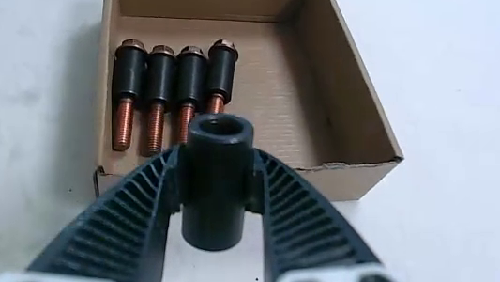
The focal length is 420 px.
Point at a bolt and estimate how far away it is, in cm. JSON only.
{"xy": [221, 53], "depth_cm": 27.7}
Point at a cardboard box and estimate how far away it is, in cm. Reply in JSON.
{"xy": [303, 87], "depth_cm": 29.5}
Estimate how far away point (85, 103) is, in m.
0.258
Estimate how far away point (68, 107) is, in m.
0.254
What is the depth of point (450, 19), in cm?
38.3
